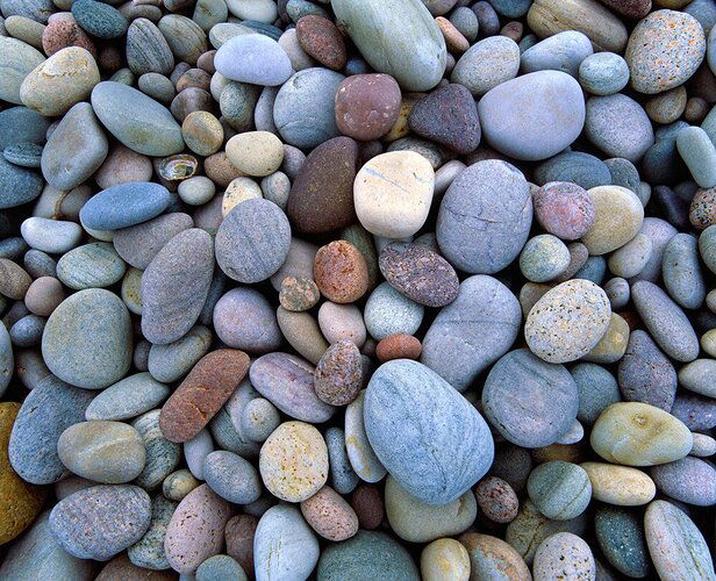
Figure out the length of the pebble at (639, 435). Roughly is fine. I'd put the pebble at (639, 435) at 6cm.
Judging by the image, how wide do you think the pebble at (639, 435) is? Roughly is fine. The pebble at (639, 435): about 4cm.
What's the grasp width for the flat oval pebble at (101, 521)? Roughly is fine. Around 4cm, I'd say.
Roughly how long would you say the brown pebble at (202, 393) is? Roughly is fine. That's around 7cm.
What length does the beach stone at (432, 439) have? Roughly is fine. I'd say 8cm.
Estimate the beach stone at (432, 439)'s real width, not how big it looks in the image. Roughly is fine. Approximately 6cm.
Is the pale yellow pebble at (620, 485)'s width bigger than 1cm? Yes.
